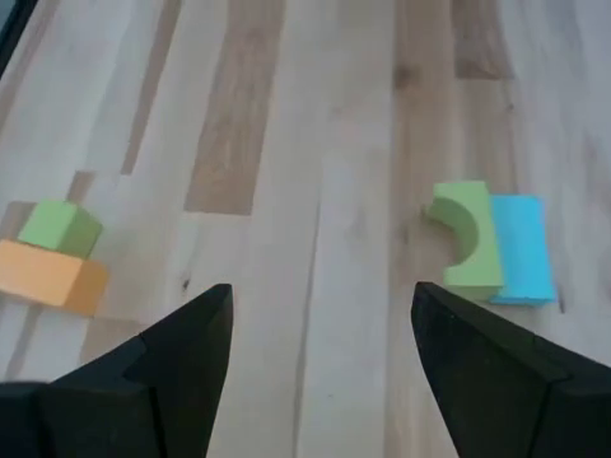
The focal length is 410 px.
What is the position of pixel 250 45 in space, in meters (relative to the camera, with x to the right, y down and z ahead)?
(-0.044, -0.145, 0.327)

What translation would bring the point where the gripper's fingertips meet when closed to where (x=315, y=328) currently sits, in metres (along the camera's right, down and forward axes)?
(0.000, 0.037, 0.127)

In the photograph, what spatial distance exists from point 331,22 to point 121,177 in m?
0.201

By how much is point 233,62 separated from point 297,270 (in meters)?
0.176

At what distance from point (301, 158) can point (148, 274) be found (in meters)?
0.125

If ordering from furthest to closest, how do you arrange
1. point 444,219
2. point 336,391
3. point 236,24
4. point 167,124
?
point 236,24
point 167,124
point 444,219
point 336,391

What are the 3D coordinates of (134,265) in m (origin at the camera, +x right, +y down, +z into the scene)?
(-0.109, 0.023, 0.259)

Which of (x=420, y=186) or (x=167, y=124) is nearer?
(x=420, y=186)

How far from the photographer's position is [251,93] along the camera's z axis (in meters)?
0.307

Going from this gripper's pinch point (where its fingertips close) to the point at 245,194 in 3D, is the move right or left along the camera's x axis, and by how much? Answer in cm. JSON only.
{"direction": "left", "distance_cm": 4.5}

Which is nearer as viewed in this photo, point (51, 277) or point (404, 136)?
point (51, 277)

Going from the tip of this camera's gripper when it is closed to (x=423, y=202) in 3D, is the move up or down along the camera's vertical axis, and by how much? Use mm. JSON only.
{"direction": "up", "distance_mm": 35}

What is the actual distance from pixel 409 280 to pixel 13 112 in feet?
1.066

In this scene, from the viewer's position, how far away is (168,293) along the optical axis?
25.0 centimetres

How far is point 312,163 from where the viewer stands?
28.0 centimetres

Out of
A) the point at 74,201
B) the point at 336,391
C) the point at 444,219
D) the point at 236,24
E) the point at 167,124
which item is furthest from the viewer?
the point at 236,24

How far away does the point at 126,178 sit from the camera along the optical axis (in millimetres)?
285

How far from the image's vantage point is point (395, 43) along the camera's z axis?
1.038ft

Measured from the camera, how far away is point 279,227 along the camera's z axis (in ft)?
0.863

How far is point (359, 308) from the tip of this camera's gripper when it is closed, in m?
0.135

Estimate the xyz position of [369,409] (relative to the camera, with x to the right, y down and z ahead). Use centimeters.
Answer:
(3.3, 9.4, 21.8)

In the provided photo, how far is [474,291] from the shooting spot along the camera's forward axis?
0.718 ft

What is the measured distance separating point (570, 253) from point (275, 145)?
192mm

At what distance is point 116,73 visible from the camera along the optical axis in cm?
32.5

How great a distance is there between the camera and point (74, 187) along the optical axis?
28.5 centimetres

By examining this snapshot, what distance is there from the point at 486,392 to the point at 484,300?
0.559 ft

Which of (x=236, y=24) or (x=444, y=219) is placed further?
(x=236, y=24)
